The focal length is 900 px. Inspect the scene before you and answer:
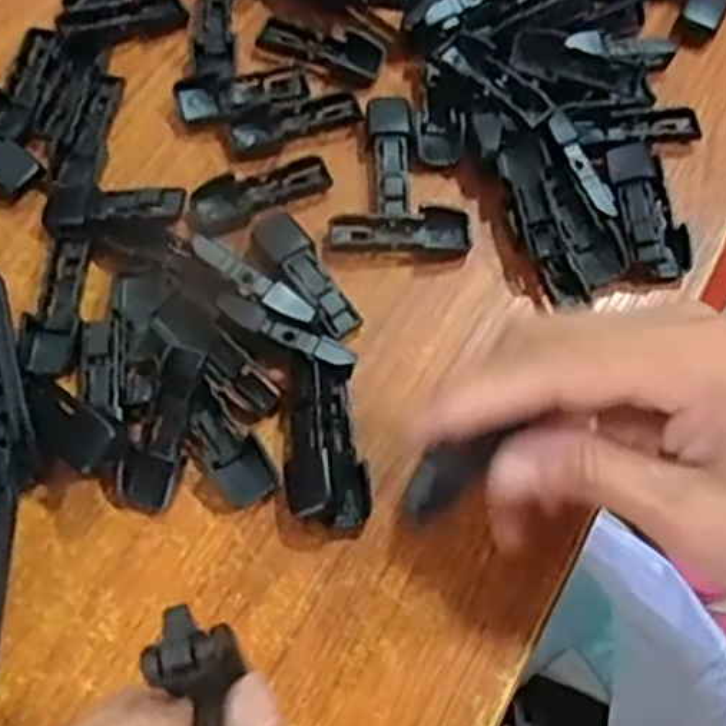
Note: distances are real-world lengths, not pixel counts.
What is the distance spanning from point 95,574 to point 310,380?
0.088 meters

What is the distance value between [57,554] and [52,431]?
0.039 metres

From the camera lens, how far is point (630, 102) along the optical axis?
0.339 metres

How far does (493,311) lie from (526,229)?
3.3 centimetres

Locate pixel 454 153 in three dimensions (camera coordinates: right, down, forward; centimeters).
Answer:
(3.5, -8.1, 34.2)

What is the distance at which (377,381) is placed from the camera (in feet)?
1.000

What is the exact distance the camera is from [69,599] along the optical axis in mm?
278

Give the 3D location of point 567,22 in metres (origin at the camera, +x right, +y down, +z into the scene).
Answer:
(0.081, -0.135, 0.347)

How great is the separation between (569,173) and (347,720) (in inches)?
7.85

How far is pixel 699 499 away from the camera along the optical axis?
0.710ft

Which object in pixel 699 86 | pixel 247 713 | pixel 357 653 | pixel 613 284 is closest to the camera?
pixel 247 713

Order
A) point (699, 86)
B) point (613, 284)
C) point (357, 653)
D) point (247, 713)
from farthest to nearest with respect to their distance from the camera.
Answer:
point (699, 86), point (613, 284), point (357, 653), point (247, 713)

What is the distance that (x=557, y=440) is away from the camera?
229 millimetres

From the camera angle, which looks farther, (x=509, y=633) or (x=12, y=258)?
(x=12, y=258)

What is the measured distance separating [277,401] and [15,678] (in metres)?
0.111

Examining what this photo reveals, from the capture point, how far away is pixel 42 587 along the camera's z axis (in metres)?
0.279

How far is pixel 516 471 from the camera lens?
23.1cm

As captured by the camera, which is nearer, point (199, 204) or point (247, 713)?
point (247, 713)

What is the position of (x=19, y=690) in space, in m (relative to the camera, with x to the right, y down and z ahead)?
(-0.098, 0.094, 0.268)

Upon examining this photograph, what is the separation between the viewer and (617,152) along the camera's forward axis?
0.332 m

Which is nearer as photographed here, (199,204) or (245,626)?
(245,626)

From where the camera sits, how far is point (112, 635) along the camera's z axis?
0.274 metres

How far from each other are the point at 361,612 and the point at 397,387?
0.074 meters
